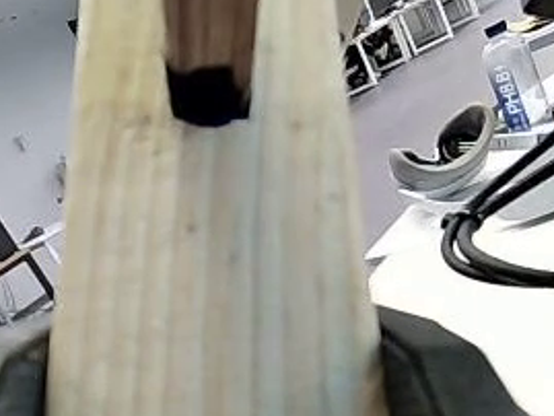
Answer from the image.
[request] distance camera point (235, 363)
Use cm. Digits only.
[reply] 7.4
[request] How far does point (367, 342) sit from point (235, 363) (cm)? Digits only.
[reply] 1.7
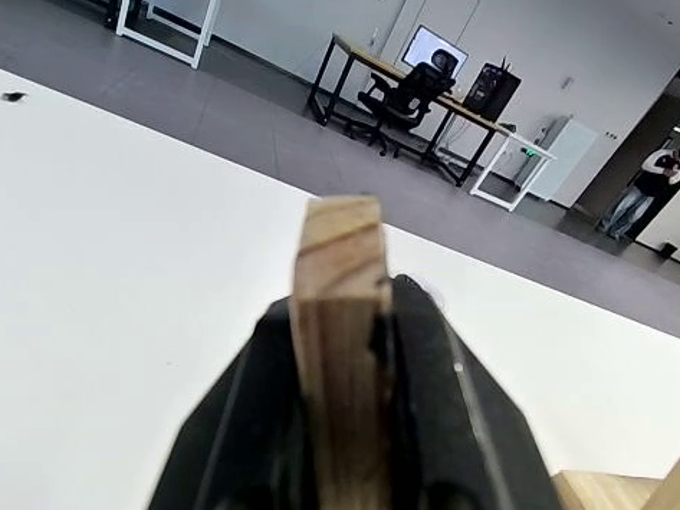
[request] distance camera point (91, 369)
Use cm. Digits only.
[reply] 19.2
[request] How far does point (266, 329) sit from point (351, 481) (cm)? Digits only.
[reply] 2.9
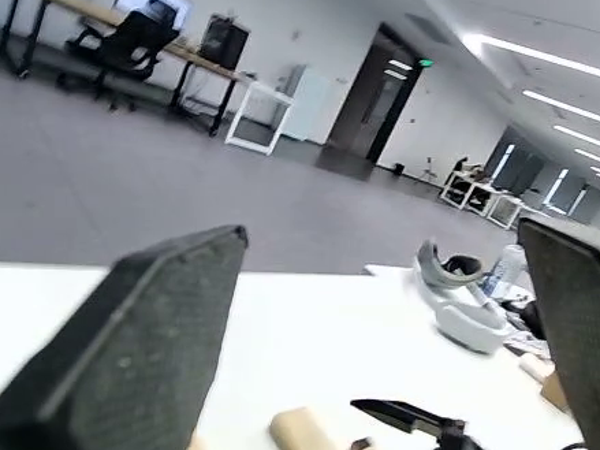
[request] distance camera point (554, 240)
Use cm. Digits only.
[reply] 7.3
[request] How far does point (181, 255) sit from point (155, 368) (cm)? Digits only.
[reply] 1.8
